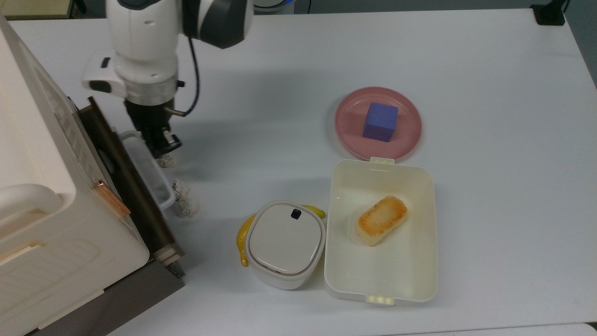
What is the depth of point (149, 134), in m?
0.695
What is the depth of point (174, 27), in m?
0.530
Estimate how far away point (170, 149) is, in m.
0.689
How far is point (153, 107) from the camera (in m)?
0.626
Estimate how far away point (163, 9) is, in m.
0.496
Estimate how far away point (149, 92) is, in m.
0.587
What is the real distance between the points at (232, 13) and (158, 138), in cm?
26.8
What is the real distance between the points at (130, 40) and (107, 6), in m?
0.044
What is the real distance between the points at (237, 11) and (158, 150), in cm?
28.5
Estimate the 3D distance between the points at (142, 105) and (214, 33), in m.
0.155
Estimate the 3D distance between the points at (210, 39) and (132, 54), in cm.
11.7
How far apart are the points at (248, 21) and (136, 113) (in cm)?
22.1
